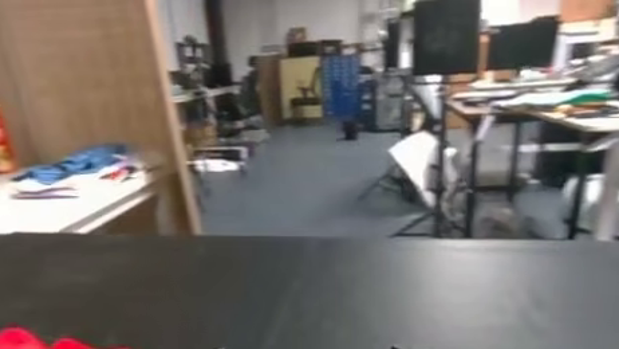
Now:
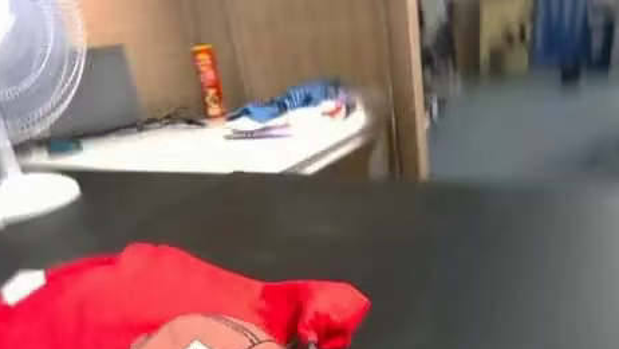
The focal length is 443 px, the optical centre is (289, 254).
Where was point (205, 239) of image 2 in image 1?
out of view
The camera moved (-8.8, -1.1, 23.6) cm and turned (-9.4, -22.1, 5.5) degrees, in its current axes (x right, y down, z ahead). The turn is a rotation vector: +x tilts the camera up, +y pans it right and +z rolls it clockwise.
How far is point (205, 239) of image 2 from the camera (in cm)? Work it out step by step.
Same point in image 1: out of view, so can't triangulate
Depth by eye ≈ 47.4 cm
